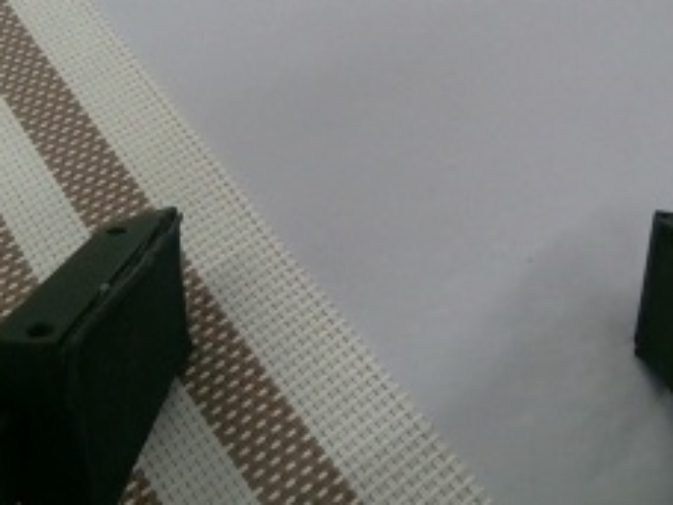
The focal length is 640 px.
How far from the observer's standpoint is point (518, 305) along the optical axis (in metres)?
0.105

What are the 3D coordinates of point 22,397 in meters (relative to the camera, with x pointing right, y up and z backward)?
(-0.030, -0.014, -0.063)

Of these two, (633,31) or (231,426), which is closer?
(231,426)

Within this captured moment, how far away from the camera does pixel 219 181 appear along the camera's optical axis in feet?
0.385

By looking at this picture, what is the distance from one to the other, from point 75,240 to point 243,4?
2.45 inches

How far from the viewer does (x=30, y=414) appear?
6.4 cm

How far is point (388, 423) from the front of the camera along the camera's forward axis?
0.320 feet

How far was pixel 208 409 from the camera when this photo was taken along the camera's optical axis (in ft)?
0.327

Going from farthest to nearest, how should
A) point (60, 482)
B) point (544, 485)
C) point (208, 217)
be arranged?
point (208, 217), point (544, 485), point (60, 482)

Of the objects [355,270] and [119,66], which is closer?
[355,270]

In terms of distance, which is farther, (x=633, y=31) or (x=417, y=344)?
(x=633, y=31)

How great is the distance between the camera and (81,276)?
0.240 feet

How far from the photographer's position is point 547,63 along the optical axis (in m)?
0.127

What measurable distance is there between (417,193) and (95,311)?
0.064m

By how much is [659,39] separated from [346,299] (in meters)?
0.086

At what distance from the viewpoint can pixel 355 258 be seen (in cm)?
11.0

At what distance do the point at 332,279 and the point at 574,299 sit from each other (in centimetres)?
4.0

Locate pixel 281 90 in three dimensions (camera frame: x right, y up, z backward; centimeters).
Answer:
(-1.1, 3.2, -12.7)

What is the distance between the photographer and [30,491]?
0.218ft

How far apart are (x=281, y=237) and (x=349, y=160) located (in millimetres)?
20

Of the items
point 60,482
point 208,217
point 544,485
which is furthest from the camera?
point 208,217

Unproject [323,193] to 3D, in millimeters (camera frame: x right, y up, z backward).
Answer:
(-2, 11, -116)

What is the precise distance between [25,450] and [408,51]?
10.0cm
